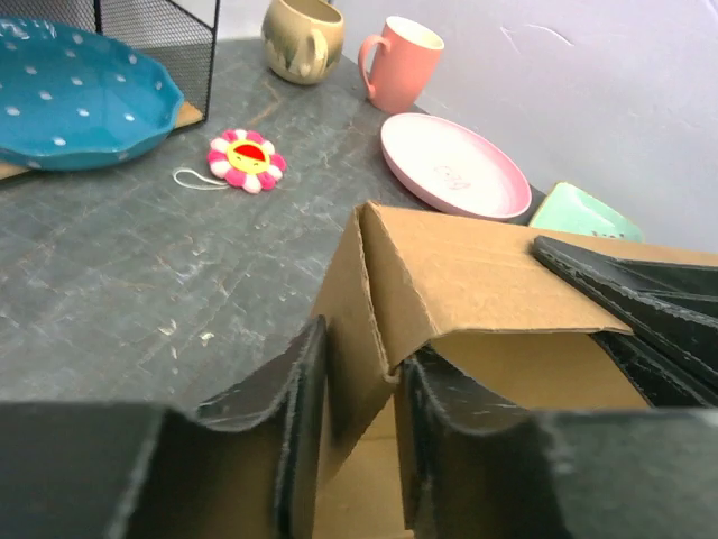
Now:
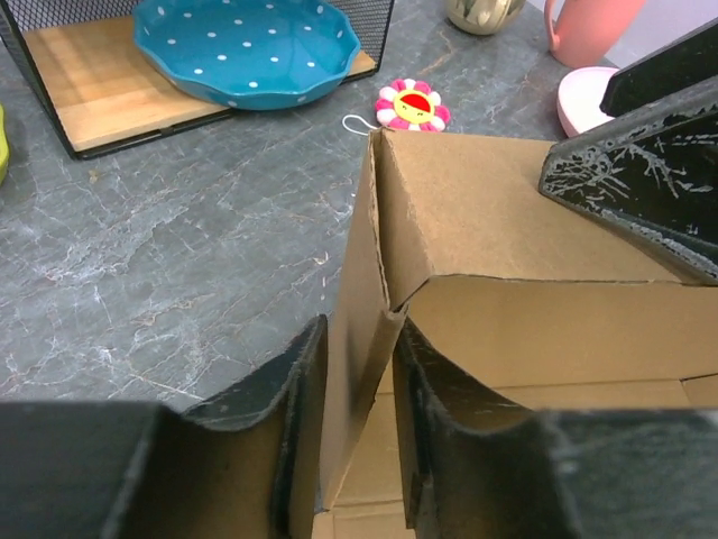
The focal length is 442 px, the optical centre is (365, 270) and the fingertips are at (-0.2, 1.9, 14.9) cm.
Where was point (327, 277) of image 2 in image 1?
[177, 348]
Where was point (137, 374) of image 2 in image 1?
out of view
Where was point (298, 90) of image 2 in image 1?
[119, 146]
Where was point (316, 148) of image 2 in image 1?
[147, 207]
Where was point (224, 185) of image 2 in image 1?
[35, 261]
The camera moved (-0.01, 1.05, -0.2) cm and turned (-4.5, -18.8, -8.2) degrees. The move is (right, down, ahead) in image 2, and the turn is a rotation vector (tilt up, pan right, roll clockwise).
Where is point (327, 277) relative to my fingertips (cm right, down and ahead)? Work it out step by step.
Same point in image 1: (177, 348)
Lens distortion: small
Corrected for the turn = (177, 348) rotated by (4.5, 18.8, 8.2) degrees = (327, 292)
Parallax in y = 292 − 277 = 15 px
Pixels from centre = 292 − 270 = 22 px
Depth = (focal length × move down − pixels from centre × move ahead) ÷ parallax = (442 × 1.05 − 22 × (-0.2)) ÷ 15 = (464.1 − (-4.4)) ÷ 15 = 468.5 ÷ 15 = 31.2 cm
Right of the camera = (x − centre x) × depth ÷ focal length = (327 − 365) × 31.2 ÷ 442 = -2.7 cm
Down from the camera = (y − centre y) × depth ÷ focal length = (277 − 270) × 31.2 ÷ 442 = 0.5 cm
From the fingertips = (right, down, depth) − fingertips = (-2.7, 0.5, 31.2) − (-0.2, 1.9, 14.9) = (-2.5, -1.4, 16.3) cm
If I closed now, would that point be between the fingertips? no
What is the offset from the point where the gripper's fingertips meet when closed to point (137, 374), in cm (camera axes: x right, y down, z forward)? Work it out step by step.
Same point in image 1: out of view, so can't triangulate
Depth ≈ 24.6 cm
Right of the camera ≈ -12.9 cm
Down from the camera ≈ 5.8 cm
From the fingertips = (right, down, depth) − fingertips = (-12.9, 5.8, 24.6) − (-0.2, 1.9, 14.9) = (-12.7, 3.9, 9.7) cm
If I closed now, would that point be between the fingertips? no
